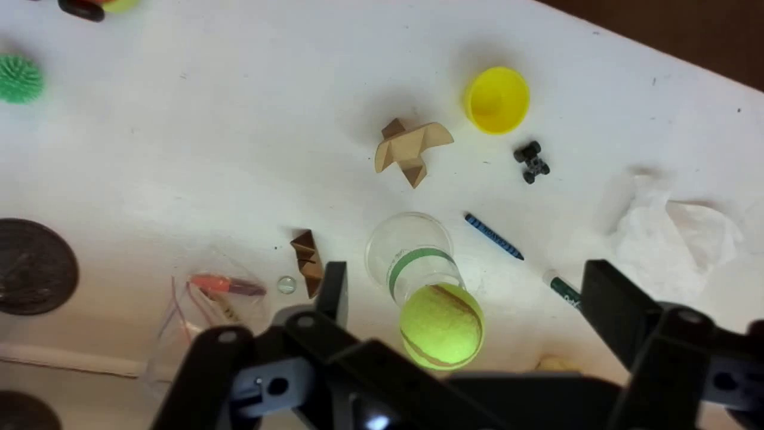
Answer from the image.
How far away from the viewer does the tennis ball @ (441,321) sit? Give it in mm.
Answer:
305 mm
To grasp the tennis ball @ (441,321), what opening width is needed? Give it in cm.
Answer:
5.9 cm
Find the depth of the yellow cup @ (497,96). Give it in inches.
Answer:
16.4 in
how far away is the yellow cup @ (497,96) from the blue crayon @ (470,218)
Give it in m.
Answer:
0.123 m
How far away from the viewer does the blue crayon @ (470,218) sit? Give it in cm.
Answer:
45.1 cm
